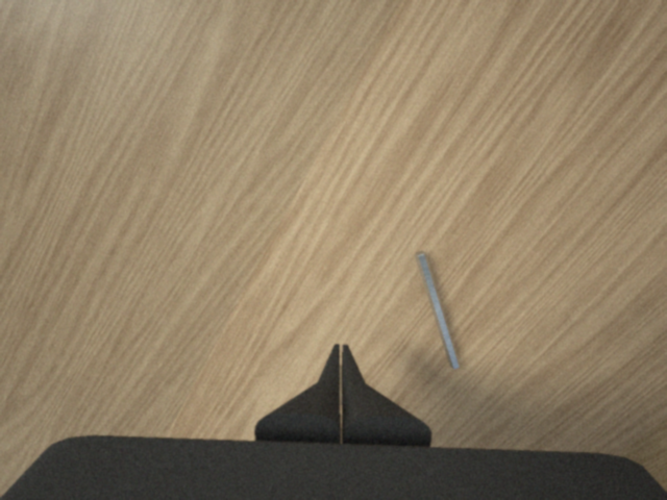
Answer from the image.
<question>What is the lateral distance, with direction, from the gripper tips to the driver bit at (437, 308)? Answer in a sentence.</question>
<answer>Seen from the wrist camera, the driver bit at (437, 308) is offset from the fingertips by 4.7cm to the right.</answer>
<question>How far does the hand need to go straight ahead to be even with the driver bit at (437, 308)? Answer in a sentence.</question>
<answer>Along the gripper's pointing direction, the driver bit at (437, 308) lies ahead of the fingertips by 2.7cm.</answer>
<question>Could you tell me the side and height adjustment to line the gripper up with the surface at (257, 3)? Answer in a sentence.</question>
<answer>To face the surface at (257, 3) head-on, the hand should translate 3.2cm to the left and 13.1cm up.</answer>
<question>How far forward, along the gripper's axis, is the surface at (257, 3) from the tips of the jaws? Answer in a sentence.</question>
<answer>The surface at (257, 3) lies ahead of the gripper tips, along the gripper axis, by 3.4cm.</answer>
